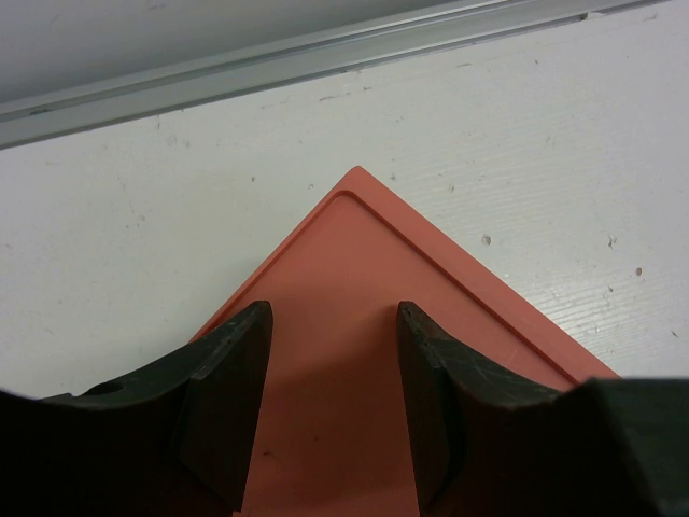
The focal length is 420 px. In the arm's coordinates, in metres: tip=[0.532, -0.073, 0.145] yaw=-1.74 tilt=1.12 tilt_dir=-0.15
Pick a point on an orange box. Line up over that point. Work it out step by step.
Orange box: pixel (355, 242)
Going straight down, the gripper lands at: (333, 314)
Offset right in the picture ≈ 0.009 m
Offset up in the picture ≈ 0.027 m
Picture right, in the arm's axes = (cos(yaw), sin(yaw)) = (cos(-1.74), sin(-1.74)) = (-0.168, -0.986)
Picture up, in the arm's axes = (-sin(yaw), cos(yaw)) = (0.986, -0.168)
Move = offset right · picture right + offset up · picture up = 0.009 · (-0.168, -0.986) + 0.027 · (0.986, -0.168) = (0.025, -0.013) m
Target = tip + move = (0.532, -0.073) + (0.025, -0.013) = (0.557, -0.086) m
Distance to move = √(0.025² + (-0.013)²) = 0.028 m
Already lined up (within 0.02 m)? 0.028 ≥ 0.02, so no
